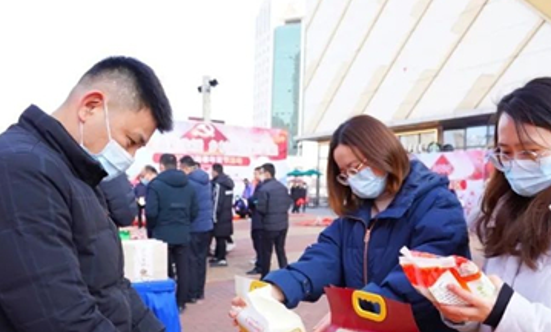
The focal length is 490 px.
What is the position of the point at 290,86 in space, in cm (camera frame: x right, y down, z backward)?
(261, -1262, -7977)

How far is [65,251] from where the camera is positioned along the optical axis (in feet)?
4.08

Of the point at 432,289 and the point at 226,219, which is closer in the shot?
the point at 432,289

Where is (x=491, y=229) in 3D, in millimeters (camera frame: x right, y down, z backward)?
(693, 204, -1525)

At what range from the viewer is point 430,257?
48.8 inches

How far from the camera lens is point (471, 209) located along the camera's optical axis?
1.76 m

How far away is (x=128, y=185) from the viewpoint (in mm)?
4723

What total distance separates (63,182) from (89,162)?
0.44 feet

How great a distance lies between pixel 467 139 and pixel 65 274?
21.9 m

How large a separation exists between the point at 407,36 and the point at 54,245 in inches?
955

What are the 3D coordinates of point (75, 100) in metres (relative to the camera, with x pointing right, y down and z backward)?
(-0.59, -0.19, -1.51)

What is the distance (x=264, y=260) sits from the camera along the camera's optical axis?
7966 millimetres

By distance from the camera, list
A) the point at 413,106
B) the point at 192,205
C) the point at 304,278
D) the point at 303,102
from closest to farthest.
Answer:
the point at 304,278, the point at 192,205, the point at 413,106, the point at 303,102

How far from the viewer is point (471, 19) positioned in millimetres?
20362

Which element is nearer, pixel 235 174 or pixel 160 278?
pixel 160 278

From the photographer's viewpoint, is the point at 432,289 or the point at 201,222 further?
the point at 201,222

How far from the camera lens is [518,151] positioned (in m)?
1.44

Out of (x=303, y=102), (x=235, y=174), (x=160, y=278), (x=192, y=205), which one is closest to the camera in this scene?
(x=160, y=278)

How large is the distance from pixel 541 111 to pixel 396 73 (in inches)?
937

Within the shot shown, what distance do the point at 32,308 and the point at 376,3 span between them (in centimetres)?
2643

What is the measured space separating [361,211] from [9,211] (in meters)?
1.32

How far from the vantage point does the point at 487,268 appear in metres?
1.50

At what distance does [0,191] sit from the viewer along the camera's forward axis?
4.03 ft
